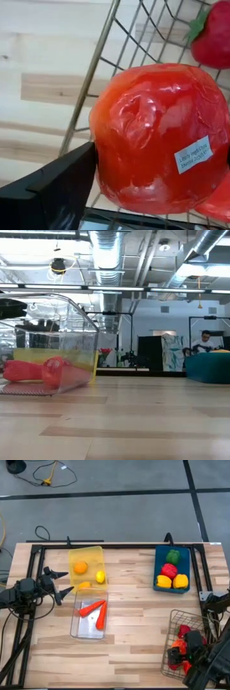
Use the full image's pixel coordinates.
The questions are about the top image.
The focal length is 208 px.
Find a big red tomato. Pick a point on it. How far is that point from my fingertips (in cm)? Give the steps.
Where the fingertips would meet: at (163, 151), depth ≈ 10.9 cm
Big red tomato: at (160, 137), depth ≈ 8.8 cm
Ahead = object depth - fingertip depth = 8.8 - 10.9 = -2.1 cm
Right of the fingertips ≈ -0.4 cm
Down from the fingertips ≈ -0.9 cm
Straight-line distance = √(ahead² + right² + down²) = √((-2.1)² + (-0.4)² + (-0.9)²) = 2.3 cm
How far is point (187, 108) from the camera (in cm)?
9.0
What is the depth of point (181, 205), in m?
0.10
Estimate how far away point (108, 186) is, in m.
0.10
